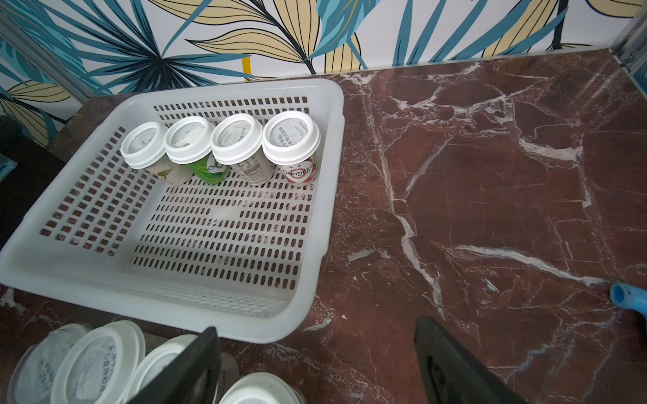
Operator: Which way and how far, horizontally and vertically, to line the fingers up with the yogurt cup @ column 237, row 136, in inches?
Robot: Move the gripper 4.4 inches to the left and 0.8 inches up.
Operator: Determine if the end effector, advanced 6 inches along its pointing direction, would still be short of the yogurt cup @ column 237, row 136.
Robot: Yes
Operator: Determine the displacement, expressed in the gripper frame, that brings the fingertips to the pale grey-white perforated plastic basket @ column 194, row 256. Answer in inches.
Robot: Using the gripper's own axes, the move from the fingertips to the pale grey-white perforated plastic basket @ column 194, row 256 is 6.7 inches to the left, 4.6 inches down and 7.2 inches forward.
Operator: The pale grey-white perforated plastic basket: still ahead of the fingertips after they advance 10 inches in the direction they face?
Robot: No
